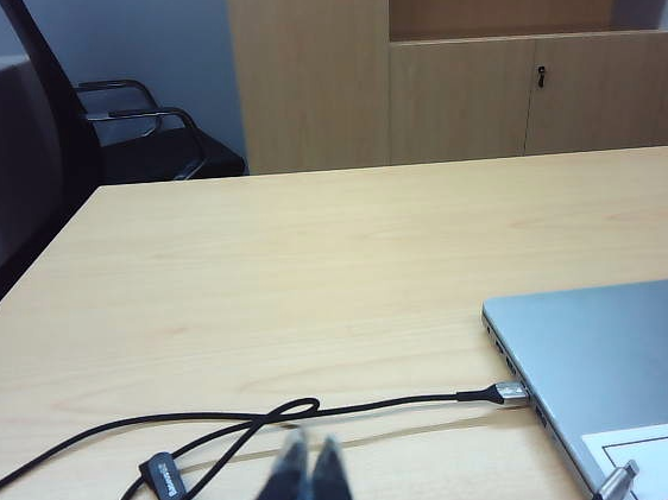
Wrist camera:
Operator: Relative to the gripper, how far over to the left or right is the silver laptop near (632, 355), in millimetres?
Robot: Right by 171 millimetres
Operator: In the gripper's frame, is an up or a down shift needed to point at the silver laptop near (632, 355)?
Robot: Down
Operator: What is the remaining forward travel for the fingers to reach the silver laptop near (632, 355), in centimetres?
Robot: 19.3 centimetres
